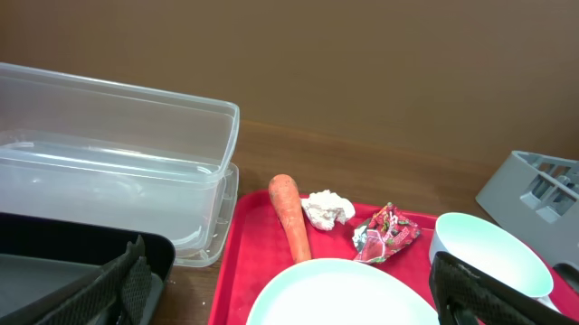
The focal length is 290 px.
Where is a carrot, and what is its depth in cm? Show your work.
Position in the image: (284, 195)
Edge pixels: (280, 220), (302, 215)
Size in the image = √((302 - 280)² + (220 - 215)²) = 23 px
Actual size ≈ 2.6 cm
Distance = focal length · actual size / size in the image = 290 · 2.6 / 23 = 32.8 cm
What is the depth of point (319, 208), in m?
0.354
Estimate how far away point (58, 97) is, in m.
0.371
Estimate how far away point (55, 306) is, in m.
0.061
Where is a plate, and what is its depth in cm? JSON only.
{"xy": [336, 292], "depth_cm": 28.0}
